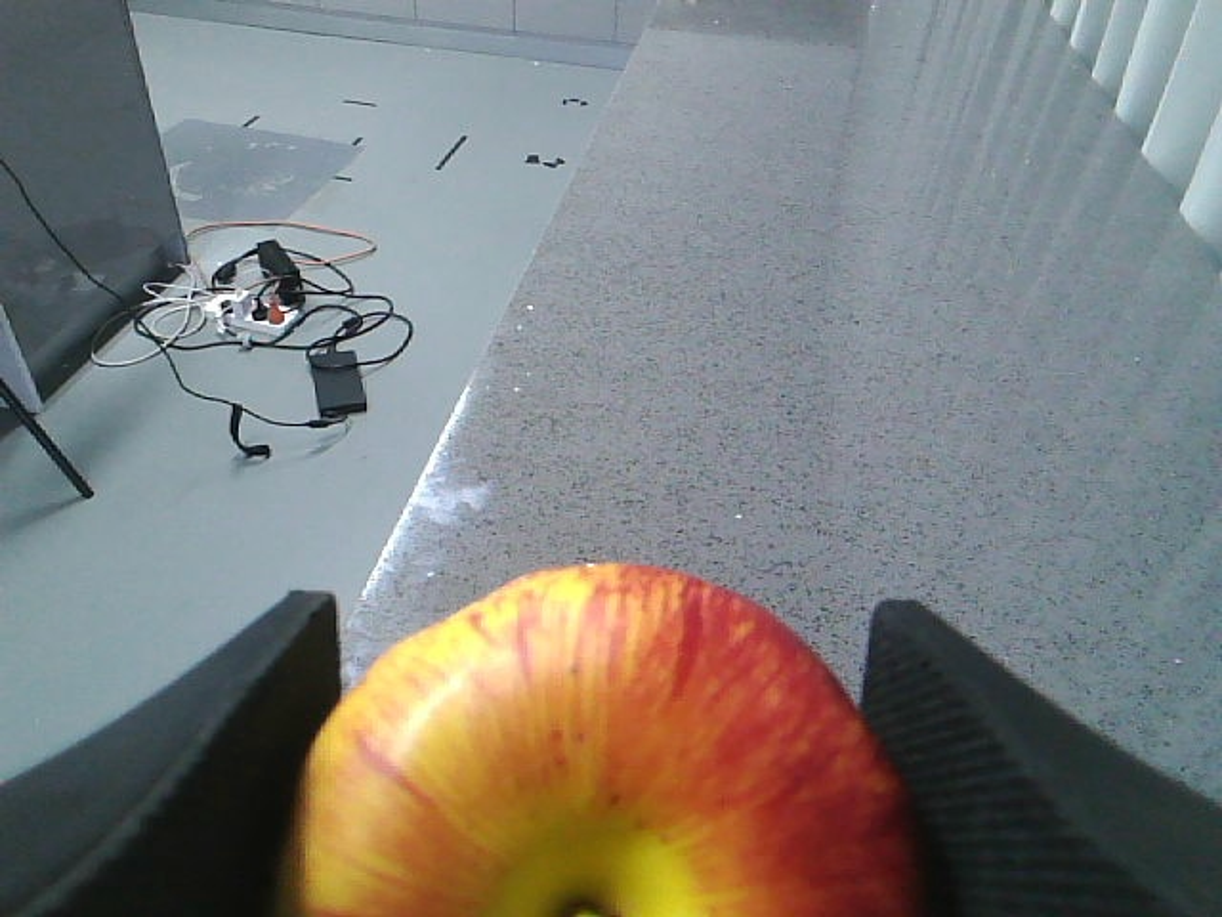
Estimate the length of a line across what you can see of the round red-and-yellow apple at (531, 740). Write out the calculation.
Real size ≈ 6.2 cm
Endpoints: (317, 740), (873, 740)
Size in the image = 873 − 317 = 556 px
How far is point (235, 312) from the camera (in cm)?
227.0
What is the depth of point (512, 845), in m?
0.087
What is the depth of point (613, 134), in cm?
113.5
